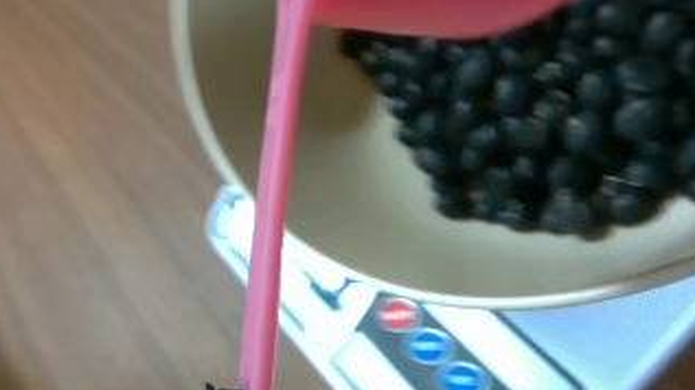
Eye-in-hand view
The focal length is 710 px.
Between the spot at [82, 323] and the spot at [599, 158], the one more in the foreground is the spot at [599, 158].
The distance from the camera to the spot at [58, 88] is 39 centimeters.
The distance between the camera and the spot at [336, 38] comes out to 22 centimeters.
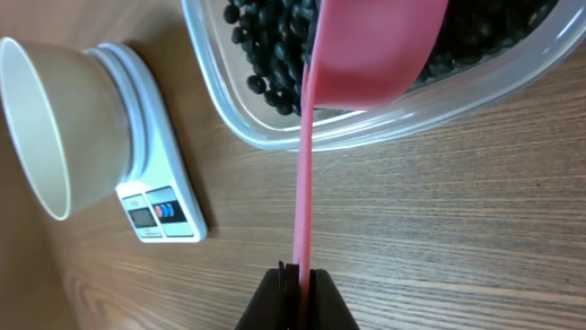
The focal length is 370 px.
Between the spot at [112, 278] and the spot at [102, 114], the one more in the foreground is the spot at [102, 114].
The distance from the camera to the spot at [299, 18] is 16 centimeters.
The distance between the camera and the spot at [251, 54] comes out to 18 centimeters.
